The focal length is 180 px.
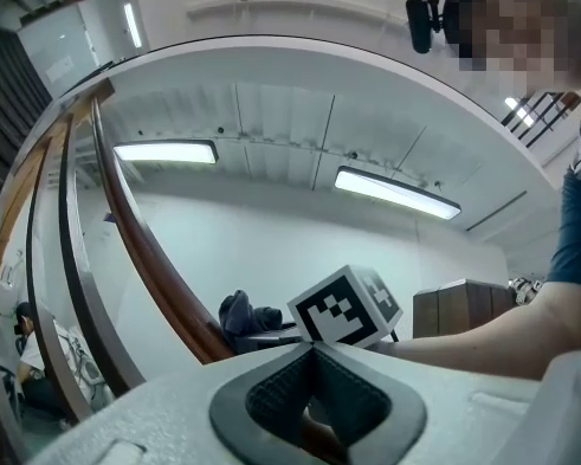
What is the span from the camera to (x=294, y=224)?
70.52 inches

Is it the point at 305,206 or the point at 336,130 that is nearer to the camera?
the point at 336,130

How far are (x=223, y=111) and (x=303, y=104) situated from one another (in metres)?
0.673

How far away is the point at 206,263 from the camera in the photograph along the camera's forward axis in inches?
62.85

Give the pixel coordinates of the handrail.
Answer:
[148, 258]

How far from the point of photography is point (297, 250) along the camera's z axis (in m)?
1.666

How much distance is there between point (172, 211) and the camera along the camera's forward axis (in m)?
1.851

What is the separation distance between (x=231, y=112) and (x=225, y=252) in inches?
47.79

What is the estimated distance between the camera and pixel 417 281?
150.9cm

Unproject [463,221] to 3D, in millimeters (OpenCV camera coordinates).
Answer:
(2248, -217, 1728)

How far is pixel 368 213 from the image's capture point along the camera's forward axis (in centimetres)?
186.5

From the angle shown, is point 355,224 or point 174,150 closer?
point 174,150

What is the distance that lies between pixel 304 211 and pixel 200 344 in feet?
5.636

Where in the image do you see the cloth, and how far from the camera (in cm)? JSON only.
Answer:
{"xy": [243, 309], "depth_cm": 21.8}

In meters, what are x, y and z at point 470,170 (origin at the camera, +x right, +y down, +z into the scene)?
(1.637, -0.649, 1.159)

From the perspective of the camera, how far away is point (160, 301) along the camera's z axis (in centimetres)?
22.6

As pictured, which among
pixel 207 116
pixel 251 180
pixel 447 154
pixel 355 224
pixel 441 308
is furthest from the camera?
pixel 251 180

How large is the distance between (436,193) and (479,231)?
1.054 metres

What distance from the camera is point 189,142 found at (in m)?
1.318
